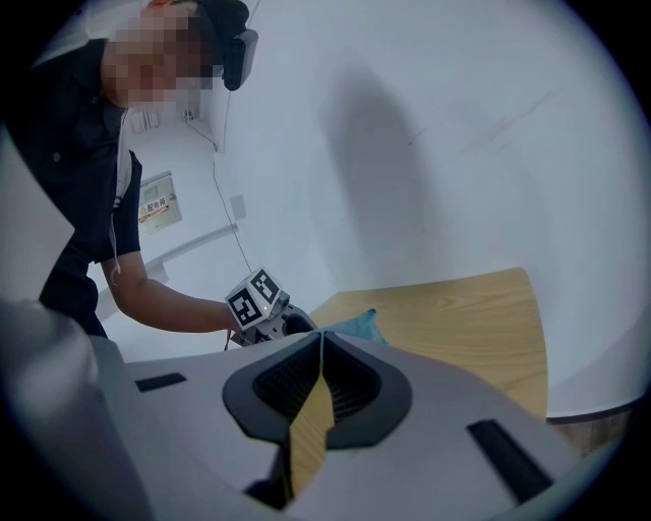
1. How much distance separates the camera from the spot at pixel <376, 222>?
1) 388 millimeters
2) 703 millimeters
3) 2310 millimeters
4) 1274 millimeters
1) 388 millimeters
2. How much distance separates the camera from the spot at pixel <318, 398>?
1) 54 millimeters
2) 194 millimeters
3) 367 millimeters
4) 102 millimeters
2) 194 millimeters
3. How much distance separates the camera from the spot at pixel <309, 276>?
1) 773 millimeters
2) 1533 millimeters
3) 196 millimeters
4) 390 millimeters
1) 773 millimeters
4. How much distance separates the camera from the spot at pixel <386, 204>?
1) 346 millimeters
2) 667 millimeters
1) 346 millimeters
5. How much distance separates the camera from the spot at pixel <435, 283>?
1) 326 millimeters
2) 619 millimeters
1) 326 millimeters
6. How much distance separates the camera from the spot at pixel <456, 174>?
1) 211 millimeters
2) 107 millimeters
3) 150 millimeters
1) 211 millimeters
